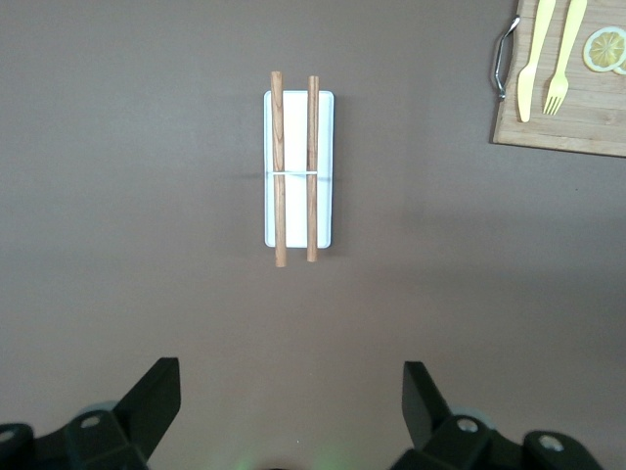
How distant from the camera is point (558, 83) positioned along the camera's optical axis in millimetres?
544

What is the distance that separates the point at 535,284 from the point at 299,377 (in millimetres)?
427

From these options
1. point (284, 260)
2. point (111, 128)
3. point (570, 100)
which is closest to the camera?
point (284, 260)

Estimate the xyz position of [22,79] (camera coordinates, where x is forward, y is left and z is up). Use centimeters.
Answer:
(58.4, 45.5, 24.7)

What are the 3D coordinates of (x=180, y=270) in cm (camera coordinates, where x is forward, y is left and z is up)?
(63.5, 22.8, -5.3)

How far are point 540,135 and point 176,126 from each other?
557mm

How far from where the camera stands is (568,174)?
58.6 cm

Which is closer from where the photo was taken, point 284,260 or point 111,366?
point 284,260

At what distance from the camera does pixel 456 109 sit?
0.574 meters

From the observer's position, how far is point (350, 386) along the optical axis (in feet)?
2.180

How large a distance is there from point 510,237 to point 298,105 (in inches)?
15.53

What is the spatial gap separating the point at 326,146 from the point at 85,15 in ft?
1.348

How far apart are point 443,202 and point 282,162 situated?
0.281 metres

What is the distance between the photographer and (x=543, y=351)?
641 millimetres

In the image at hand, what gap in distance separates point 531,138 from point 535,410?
1.534 ft

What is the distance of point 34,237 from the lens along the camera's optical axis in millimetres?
631

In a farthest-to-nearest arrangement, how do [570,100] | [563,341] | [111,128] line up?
[563,341]
[111,128]
[570,100]

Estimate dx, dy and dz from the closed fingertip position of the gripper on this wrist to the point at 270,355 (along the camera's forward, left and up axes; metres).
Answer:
(0.494, 0.069, -0.141)

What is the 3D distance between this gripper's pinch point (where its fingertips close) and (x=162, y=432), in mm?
54

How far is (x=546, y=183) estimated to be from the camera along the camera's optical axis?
1.935ft

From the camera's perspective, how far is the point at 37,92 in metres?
0.588

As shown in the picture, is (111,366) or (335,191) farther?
(111,366)

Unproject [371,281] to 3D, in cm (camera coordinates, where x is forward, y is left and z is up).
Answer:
(62.9, -9.1, -7.0)

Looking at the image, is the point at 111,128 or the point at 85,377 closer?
the point at 111,128

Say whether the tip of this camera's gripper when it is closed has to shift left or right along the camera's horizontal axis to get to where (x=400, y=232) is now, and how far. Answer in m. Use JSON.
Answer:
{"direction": "right", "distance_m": 0.146}

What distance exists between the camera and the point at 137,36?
0.568m

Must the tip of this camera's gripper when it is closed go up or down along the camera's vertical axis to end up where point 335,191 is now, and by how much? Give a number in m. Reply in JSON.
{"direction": "up", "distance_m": 0.138}
